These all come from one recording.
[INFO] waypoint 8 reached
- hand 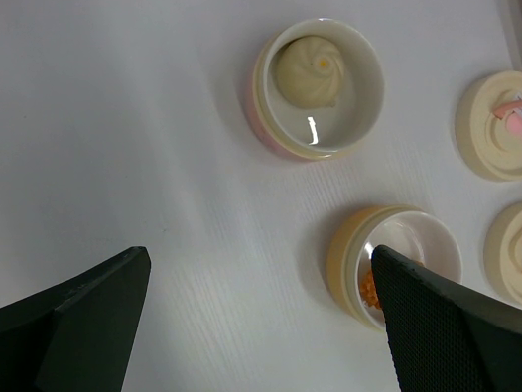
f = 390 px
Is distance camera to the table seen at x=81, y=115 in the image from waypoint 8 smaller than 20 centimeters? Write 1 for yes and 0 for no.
0

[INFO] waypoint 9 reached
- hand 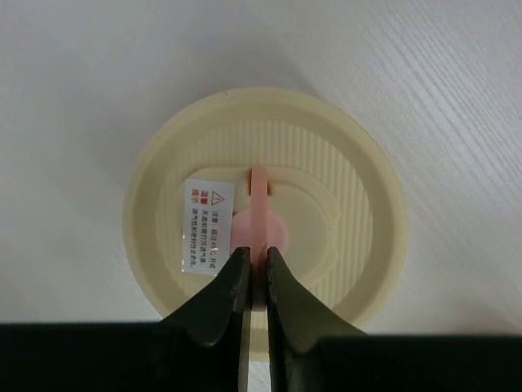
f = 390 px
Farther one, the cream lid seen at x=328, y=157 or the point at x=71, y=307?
Farther: the point at x=71, y=307

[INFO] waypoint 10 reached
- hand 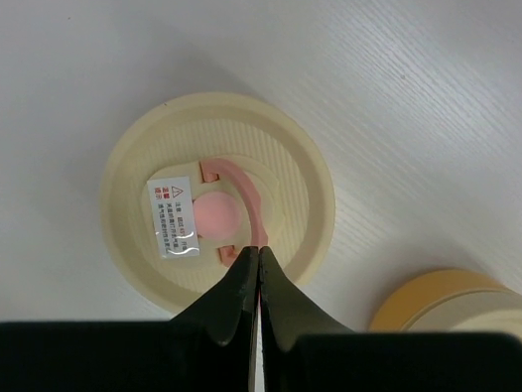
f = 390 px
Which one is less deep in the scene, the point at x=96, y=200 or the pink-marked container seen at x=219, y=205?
That's the pink-marked container seen at x=219, y=205.

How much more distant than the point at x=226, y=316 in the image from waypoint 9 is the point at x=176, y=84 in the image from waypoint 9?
Looks like 12.5 centimeters.

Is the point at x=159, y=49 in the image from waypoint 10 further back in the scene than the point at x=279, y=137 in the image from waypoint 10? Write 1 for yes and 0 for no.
1

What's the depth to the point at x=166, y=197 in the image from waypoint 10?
About 18.8 centimeters from the camera.

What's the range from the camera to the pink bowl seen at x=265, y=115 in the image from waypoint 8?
Close to 31.2 centimeters.

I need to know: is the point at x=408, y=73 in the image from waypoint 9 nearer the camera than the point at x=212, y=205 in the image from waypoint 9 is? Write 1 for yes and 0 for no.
0

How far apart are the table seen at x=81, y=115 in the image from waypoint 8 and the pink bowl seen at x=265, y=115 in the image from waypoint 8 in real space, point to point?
Straight line: 15.0 centimeters.

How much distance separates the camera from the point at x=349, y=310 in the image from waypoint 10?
Maybe 27.3 centimeters.

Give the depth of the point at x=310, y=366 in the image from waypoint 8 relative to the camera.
I'd say 36.5 centimeters.

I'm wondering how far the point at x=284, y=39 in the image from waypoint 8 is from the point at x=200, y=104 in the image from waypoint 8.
Somewhere around 8.8 centimeters.

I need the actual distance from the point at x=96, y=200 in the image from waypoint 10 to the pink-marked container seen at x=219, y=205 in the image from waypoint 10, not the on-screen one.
My estimate is 10.2 centimeters.

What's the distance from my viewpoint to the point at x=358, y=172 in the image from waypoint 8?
38.0 centimeters or so.

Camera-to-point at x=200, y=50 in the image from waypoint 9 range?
It's 20.3 centimeters away.

